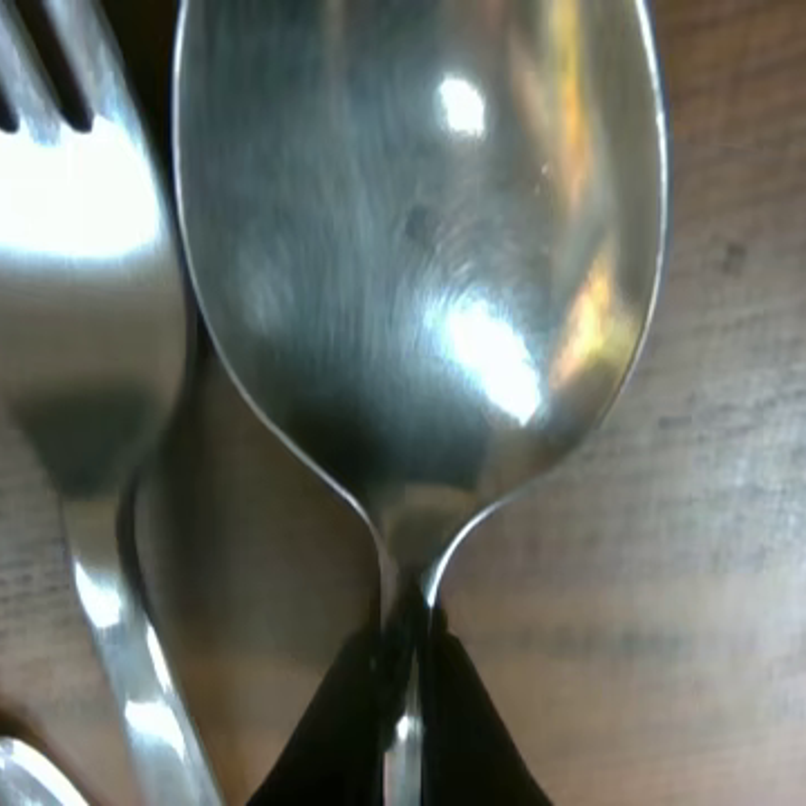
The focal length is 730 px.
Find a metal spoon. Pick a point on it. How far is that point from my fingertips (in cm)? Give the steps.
Where the fingertips would meet: pixel (397, 667), depth: about 9.5 cm
Metal spoon: pixel (417, 142), depth: about 6.5 cm
Forward = object depth - fingertip depth = 6.5 - 9.5 = -3.0 cm
Right of the fingertips: about 0.2 cm
Down from the fingertips: about -5.8 cm
Straight-line distance = sqrt(forward^2 + right^2 + down^2) = sqrt((-3.0)^2 + 0.2^2 + (-5.8)^2) = 6.5 cm
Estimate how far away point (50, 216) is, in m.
0.07
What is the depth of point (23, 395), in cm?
7.9
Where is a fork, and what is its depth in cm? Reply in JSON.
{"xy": [34, 193], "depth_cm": 6.9}
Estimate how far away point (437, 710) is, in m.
0.07
